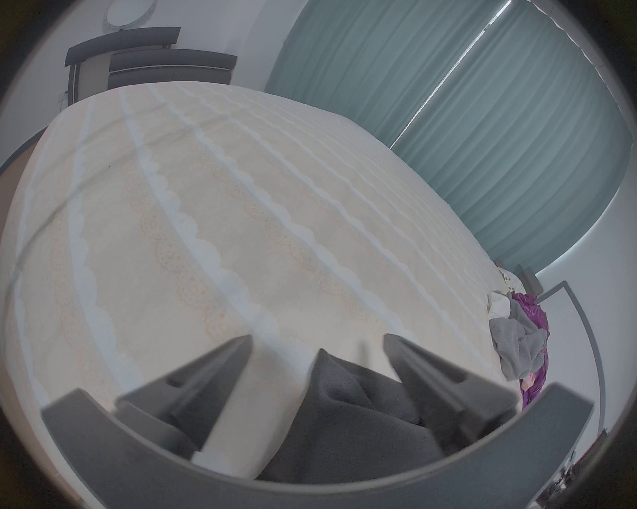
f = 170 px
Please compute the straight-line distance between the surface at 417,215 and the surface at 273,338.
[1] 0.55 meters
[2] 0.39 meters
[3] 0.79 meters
[2]
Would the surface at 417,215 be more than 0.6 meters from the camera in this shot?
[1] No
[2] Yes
[1]
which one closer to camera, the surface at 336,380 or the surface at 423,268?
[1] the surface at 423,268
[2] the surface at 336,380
[2]
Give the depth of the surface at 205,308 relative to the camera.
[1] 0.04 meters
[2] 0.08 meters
[2]
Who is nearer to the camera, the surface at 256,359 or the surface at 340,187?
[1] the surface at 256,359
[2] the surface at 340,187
[1]
